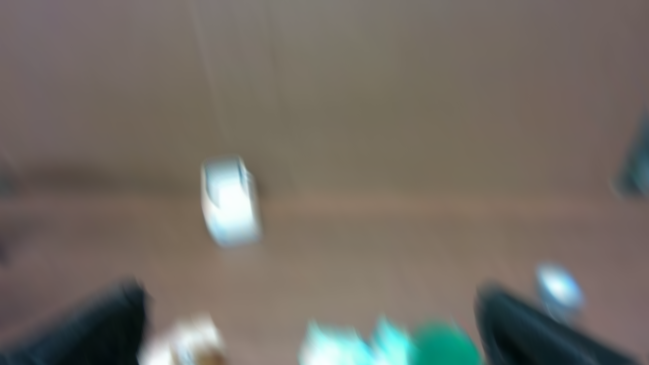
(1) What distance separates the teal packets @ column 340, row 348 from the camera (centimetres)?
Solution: 39 centimeters
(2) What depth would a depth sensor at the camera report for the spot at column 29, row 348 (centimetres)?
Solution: 6 centimeters
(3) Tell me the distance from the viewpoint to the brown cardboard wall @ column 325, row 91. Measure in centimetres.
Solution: 64 centimeters
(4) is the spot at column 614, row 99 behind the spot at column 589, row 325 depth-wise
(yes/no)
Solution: yes
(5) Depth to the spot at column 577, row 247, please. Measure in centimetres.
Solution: 53 centimeters
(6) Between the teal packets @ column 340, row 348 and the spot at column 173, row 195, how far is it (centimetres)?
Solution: 59 centimeters
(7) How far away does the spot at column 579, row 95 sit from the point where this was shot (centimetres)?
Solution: 58 centimeters
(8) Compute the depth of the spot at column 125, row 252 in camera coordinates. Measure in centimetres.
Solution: 63 centimeters
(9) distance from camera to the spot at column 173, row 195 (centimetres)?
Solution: 80 centimeters
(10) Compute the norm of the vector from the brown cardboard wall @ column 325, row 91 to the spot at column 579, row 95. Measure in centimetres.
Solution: 45 centimeters
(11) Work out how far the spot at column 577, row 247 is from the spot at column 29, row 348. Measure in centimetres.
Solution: 67 centimeters
